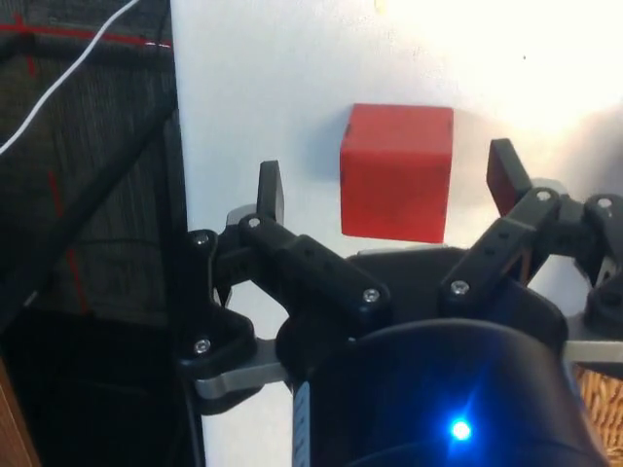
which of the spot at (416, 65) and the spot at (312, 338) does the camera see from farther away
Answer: The spot at (416, 65).
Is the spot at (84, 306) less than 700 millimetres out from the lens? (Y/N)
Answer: N.
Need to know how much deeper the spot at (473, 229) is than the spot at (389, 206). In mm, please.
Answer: 66 millimetres.
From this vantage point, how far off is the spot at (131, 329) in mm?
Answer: 1603 millimetres.
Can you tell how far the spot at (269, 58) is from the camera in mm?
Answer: 293 millimetres.
